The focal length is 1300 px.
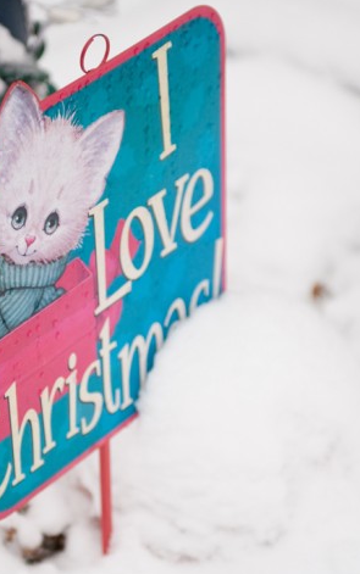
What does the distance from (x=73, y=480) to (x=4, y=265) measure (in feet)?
1.34

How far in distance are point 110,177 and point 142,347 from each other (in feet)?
0.70

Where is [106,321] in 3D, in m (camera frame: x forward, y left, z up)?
(1.37, 0.08, -0.04)

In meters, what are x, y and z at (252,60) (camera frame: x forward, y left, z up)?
(2.28, -0.12, 0.39)

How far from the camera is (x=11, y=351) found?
1.25 meters

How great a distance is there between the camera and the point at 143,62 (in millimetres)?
1331

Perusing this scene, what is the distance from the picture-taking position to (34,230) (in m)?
1.25

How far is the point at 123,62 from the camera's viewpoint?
4.27 feet

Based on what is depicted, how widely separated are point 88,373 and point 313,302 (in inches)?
21.9

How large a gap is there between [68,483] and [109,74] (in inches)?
20.1

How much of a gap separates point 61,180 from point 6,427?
25cm

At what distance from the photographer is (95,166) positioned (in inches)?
51.4

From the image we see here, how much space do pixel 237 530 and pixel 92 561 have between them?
169 mm

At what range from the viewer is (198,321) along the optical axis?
1.48 m

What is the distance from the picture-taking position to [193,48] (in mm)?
1394

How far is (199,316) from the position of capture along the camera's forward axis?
1.49 metres

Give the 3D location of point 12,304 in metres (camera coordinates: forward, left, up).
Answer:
(1.24, 0.16, -0.02)

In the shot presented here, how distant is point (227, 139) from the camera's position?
84.3 inches
